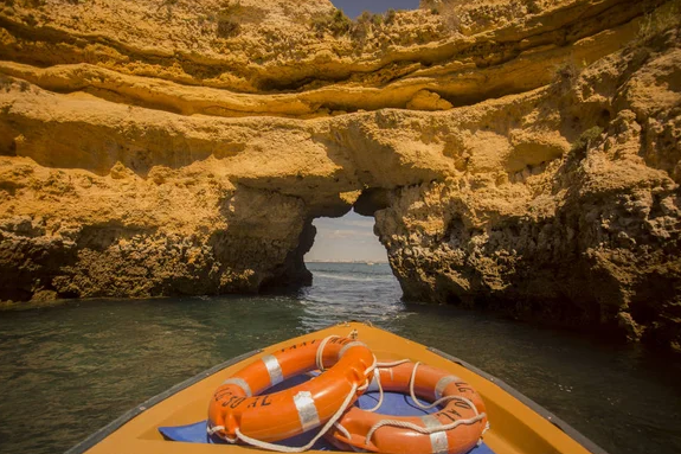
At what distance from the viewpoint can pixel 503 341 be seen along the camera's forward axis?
575cm

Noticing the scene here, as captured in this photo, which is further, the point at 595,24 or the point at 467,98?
the point at 467,98

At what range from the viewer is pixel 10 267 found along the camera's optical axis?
25.9 feet

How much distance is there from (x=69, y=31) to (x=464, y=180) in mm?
12027

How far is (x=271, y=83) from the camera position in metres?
10.7

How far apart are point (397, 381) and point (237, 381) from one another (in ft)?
4.93

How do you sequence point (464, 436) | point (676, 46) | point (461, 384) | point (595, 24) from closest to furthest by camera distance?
1. point (464, 436)
2. point (461, 384)
3. point (676, 46)
4. point (595, 24)

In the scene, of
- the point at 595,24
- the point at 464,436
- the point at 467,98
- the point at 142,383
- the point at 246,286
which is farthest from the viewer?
the point at 246,286

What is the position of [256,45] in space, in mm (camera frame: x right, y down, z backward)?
(-2695, -5811, -10138)

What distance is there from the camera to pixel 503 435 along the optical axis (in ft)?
8.37

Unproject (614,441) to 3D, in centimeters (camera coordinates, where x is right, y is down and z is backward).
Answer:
(239, 187, -280)

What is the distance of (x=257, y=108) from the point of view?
34.2ft

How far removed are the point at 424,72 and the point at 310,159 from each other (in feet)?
14.2

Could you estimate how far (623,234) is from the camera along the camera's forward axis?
517 centimetres

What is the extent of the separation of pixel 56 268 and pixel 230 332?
626 cm

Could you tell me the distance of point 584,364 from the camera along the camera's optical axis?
4539 millimetres

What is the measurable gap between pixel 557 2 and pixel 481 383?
9618mm

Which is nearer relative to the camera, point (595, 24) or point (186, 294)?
point (595, 24)

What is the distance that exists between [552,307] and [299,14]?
449 inches

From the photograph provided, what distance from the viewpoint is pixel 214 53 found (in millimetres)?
10007

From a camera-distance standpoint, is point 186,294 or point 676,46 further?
point 186,294

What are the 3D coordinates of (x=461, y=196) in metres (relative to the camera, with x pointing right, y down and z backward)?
(3.39, -0.87, -8.94)

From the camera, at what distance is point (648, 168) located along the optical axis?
17.0 feet
